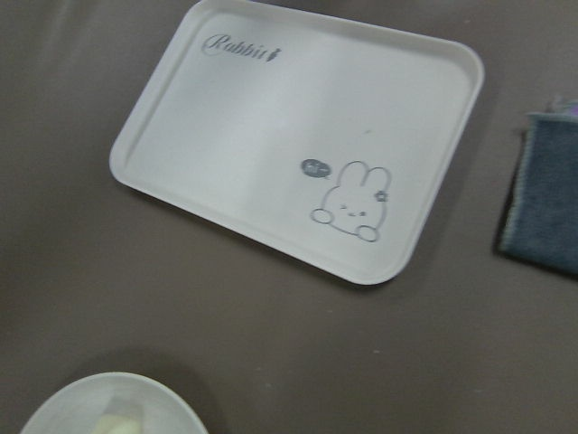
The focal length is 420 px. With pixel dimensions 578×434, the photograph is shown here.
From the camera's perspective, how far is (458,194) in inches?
13.21

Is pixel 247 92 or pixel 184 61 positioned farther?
pixel 184 61

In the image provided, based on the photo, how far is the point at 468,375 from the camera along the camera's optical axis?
0.981ft

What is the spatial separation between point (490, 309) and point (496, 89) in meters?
0.18

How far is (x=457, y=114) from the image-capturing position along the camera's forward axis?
352mm

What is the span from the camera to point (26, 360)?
0.39 metres

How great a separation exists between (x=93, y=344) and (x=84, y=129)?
22.9cm

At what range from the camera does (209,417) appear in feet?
1.10

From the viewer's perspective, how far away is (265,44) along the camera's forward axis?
0.42 meters

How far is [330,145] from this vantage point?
0.37m

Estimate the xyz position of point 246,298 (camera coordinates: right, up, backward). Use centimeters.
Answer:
(-3.8, -7.1, -35.7)

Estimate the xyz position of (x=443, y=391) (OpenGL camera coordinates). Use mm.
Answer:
(111, -126, -300)

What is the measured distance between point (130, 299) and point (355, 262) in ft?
0.68

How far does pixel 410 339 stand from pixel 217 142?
9.76 inches

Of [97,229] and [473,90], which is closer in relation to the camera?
[473,90]

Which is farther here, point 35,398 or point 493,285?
point 35,398

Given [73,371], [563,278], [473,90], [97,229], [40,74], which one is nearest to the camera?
[563,278]

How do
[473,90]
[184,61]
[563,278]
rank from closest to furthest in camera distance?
[563,278], [473,90], [184,61]

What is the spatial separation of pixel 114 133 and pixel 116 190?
0.07 meters

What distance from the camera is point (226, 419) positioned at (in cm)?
33.2

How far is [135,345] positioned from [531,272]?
1.082ft

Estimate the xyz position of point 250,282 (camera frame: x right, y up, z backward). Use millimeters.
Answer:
(-34, -58, -360)

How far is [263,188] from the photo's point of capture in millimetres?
380
